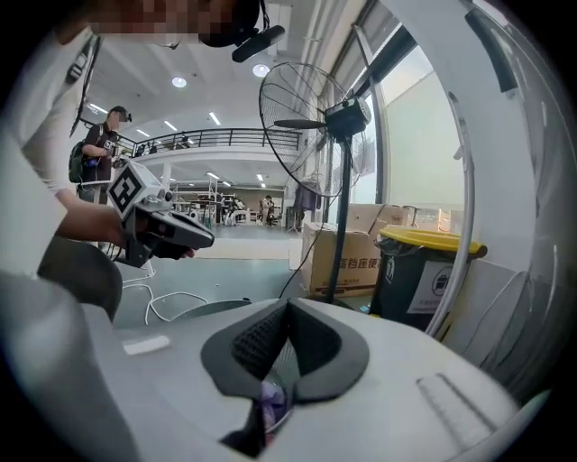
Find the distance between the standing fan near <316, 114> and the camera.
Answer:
About 50.8 cm
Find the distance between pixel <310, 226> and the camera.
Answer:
About 96.3 cm
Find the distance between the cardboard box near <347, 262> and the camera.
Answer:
About 84.7 cm
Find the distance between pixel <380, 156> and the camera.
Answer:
About 123.4 cm
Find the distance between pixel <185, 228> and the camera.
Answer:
About 18.2 cm
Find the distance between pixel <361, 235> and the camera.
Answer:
About 82.1 cm
